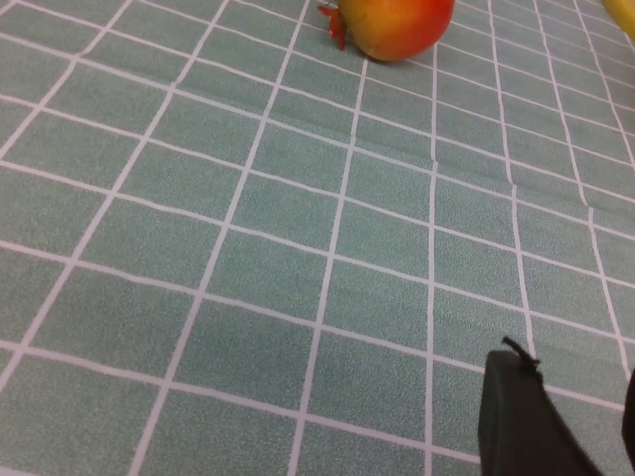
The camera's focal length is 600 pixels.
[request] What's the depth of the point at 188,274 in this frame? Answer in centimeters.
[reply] The camera's distance to the point at 188,274 comes out to 24.3 centimetres.
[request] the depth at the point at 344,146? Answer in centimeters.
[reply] The depth of the point at 344,146 is 32.9 centimetres.
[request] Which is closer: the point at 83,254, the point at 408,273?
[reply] Out of the point at 83,254 and the point at 408,273, closest to the camera is the point at 83,254.
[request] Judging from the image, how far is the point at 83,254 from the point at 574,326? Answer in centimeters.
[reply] In the real scene, the point at 83,254 and the point at 574,326 are separated by 22.2 centimetres, point to point.
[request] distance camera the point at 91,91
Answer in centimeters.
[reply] The camera's distance to the point at 91,91 comes out to 30.3 centimetres.
